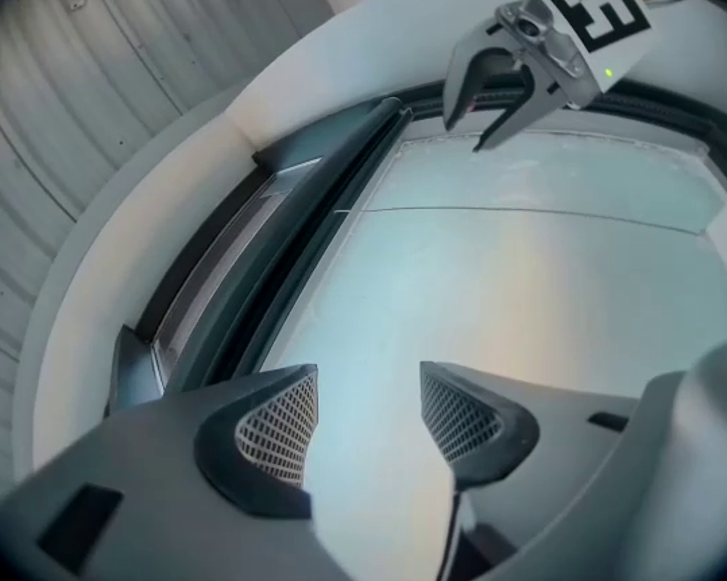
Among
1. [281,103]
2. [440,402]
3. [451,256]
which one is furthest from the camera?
[281,103]

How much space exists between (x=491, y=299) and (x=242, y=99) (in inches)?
39.25

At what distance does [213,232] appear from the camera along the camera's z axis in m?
0.687

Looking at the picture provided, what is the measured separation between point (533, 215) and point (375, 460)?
1.048 ft

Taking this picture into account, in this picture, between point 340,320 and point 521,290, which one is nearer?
point 521,290

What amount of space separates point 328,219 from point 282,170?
76.5 cm

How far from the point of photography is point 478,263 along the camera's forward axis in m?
0.205

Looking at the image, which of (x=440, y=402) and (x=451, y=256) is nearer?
(x=440, y=402)

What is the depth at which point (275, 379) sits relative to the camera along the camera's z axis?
7.7cm

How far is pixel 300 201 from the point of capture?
225mm

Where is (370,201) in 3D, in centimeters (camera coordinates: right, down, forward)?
(1.2, -16.2, 35.0)

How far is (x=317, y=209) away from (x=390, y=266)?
115 mm

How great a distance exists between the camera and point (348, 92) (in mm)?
423

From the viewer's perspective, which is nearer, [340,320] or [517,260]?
[517,260]

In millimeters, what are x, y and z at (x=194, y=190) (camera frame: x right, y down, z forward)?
(-670, -377, 617)

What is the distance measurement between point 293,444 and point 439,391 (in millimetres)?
71

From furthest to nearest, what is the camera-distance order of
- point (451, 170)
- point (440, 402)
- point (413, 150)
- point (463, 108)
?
point (413, 150), point (451, 170), point (463, 108), point (440, 402)

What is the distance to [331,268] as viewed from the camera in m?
0.299

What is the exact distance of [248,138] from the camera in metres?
0.701

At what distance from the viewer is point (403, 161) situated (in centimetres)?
38.2

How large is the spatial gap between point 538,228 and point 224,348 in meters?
0.360

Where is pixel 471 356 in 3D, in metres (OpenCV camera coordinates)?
(0.095, 0.061, 0.166)

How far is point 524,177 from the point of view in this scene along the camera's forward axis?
0.230 metres
